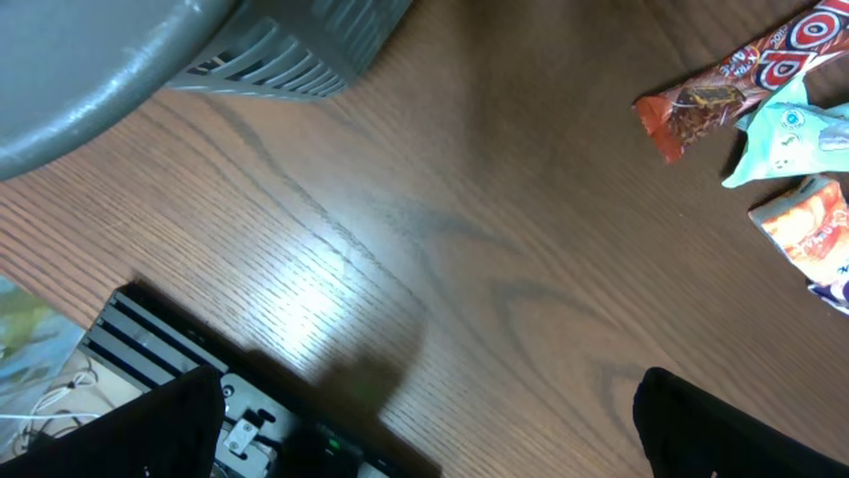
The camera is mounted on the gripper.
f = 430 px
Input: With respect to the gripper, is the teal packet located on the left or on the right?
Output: Right.
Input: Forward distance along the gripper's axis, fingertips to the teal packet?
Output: 8.3 inches.
